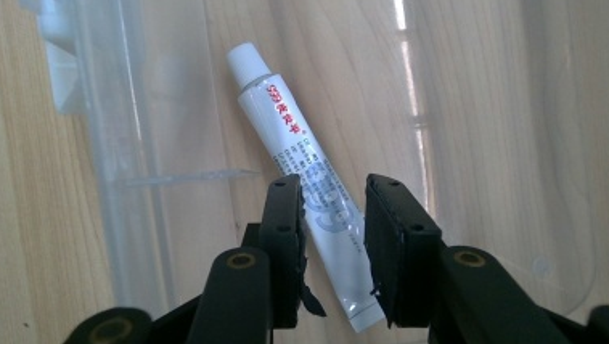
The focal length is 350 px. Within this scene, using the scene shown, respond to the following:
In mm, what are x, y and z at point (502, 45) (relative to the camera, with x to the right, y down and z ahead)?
(95, -61, 168)

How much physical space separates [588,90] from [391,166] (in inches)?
4.10

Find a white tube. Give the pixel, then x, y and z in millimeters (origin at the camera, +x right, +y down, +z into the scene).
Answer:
[286,126], at (-7, -19, 143)

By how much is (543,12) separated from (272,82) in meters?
0.137

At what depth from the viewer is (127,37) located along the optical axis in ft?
0.529

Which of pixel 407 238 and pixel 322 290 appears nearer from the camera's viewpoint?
pixel 407 238

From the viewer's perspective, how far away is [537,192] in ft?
0.558

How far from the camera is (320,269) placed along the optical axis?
16.6cm

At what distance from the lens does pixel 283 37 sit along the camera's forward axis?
0.164 m

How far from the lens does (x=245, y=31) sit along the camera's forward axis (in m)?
0.164

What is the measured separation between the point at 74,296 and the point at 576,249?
244mm

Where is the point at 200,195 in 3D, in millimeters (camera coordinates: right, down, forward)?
(-49, 11, 163)

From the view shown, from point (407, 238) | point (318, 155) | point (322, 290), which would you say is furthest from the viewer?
point (322, 290)

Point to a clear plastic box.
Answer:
(116,147)

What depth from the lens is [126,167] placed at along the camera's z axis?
0.162 meters

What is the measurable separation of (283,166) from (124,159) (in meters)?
0.076

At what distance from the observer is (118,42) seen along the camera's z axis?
16.1cm

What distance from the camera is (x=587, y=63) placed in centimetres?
17.0
